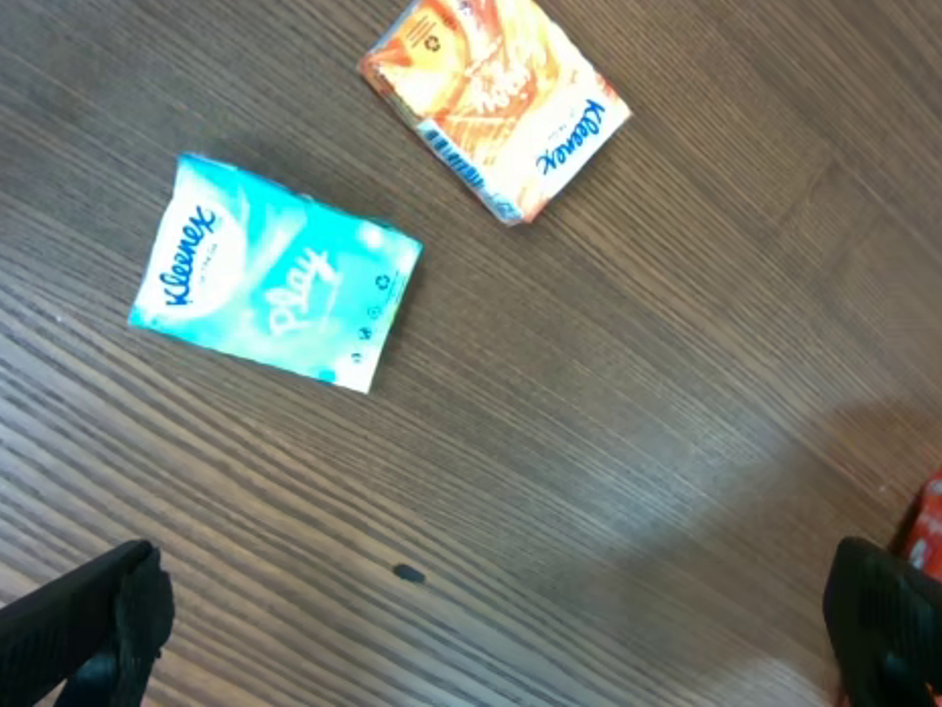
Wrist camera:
To be in line with the orange packet, the fingertips should slide 0.006 meters left.
Relative to my fingers, the Kleenex pack is on my left.
The distance from the camera to the Kleenex pack is 0.191 meters.
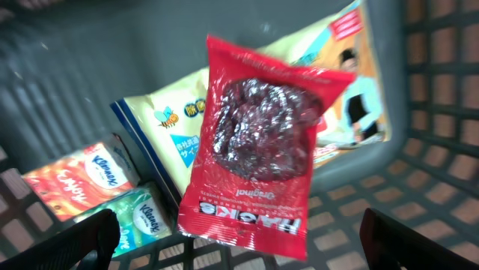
To be in line with the packet located at column 243, row 207, the fingertips should slide 0.004 meters right.
The distance from the camera to the packet located at column 243, row 207 is 0.198 meters.
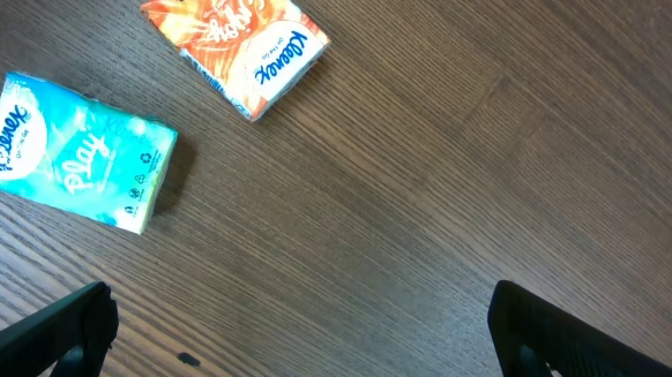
To be in line with the orange packet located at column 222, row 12, the fingertips should slide 0.035 meters left.
The distance from the camera to the orange packet is 0.166 meters.
